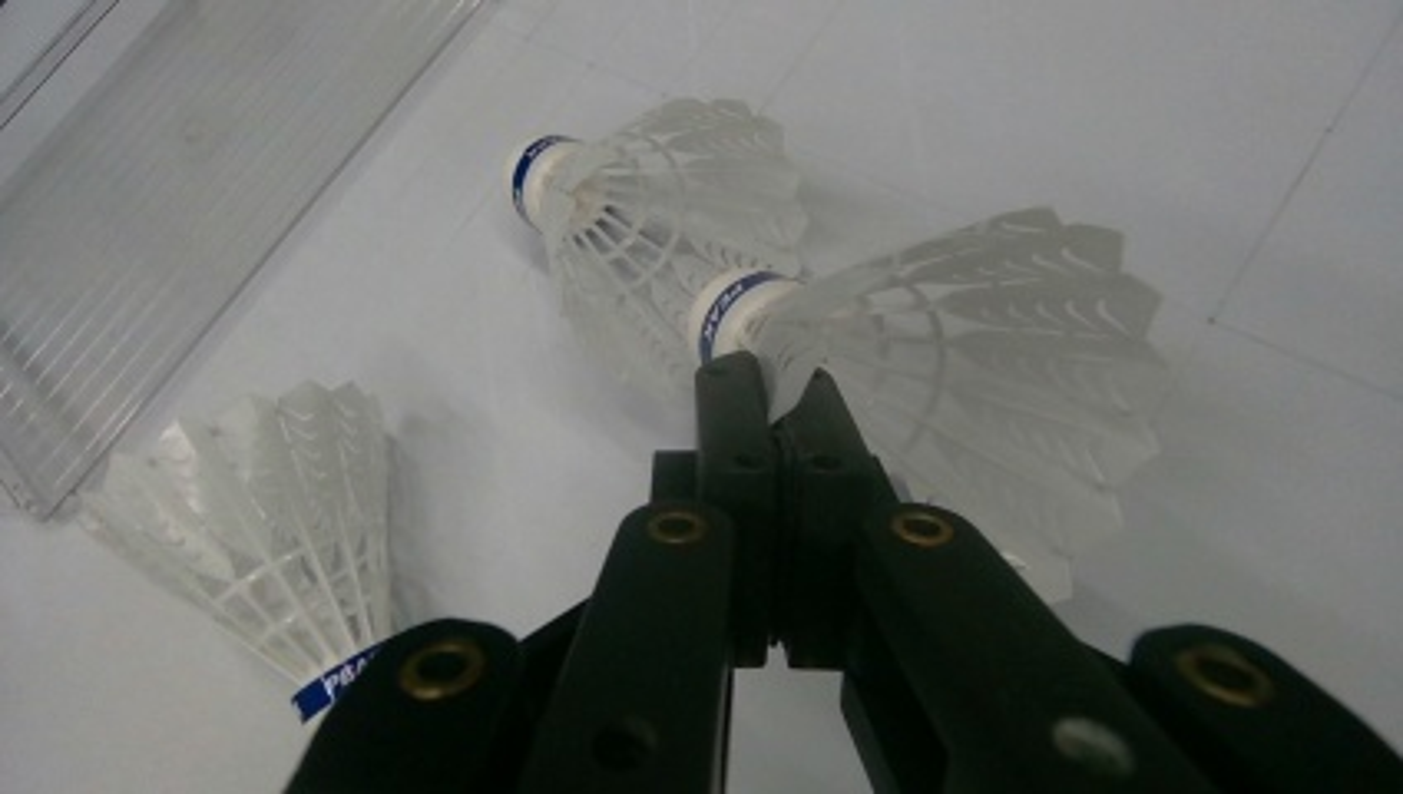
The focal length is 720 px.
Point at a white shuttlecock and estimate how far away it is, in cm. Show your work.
Pixel: (246, 514)
Endpoints: (181, 422), (389, 600)
Span in pixels = √((389 - 181)² + (600 - 422)²) = 274 px
True span ≈ 5.6 cm
Depth = focal length · true span / span in pixels = 720 · 5.6 / 274 = 14.7 cm
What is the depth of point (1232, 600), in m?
0.131
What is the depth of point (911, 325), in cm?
12.8
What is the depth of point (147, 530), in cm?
14.2
